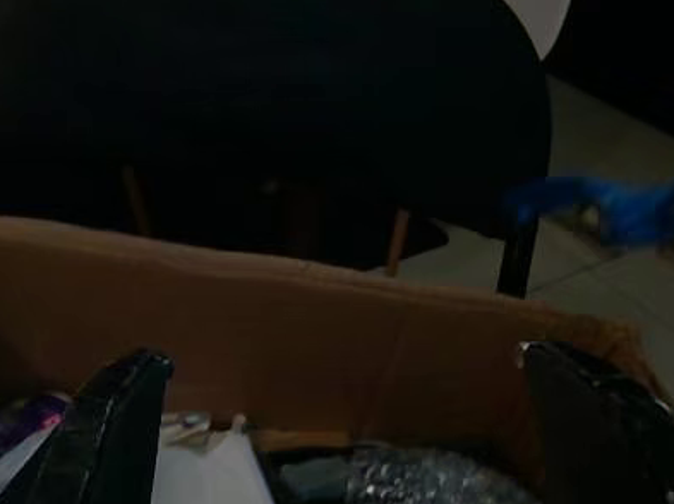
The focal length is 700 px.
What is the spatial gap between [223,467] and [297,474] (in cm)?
7.2

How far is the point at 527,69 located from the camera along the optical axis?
0.530 meters

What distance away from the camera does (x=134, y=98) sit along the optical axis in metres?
0.492

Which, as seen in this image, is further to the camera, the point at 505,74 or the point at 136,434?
the point at 505,74

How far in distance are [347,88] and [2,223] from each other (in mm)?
256

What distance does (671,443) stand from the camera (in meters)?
0.081

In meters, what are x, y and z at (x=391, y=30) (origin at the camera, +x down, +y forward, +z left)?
(-0.159, 0.510, -0.039)

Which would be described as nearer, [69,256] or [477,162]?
[69,256]

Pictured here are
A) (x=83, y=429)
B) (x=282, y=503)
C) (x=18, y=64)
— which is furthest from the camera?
(x=18, y=64)

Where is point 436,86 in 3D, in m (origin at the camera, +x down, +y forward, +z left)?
(-0.121, 0.521, -0.072)

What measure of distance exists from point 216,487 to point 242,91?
292 mm

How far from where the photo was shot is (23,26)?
47.3cm

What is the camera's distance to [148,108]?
495 millimetres

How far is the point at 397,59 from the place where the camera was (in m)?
0.514

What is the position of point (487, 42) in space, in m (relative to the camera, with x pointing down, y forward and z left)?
(-0.152, 0.521, -0.109)

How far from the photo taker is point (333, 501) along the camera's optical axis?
369 millimetres

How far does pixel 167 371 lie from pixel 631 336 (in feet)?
1.154

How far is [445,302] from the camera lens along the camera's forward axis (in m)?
0.417

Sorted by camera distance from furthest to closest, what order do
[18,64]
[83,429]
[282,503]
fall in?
[18,64], [282,503], [83,429]

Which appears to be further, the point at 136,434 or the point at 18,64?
the point at 18,64

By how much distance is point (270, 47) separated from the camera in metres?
0.500

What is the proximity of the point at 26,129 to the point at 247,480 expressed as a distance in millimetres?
311
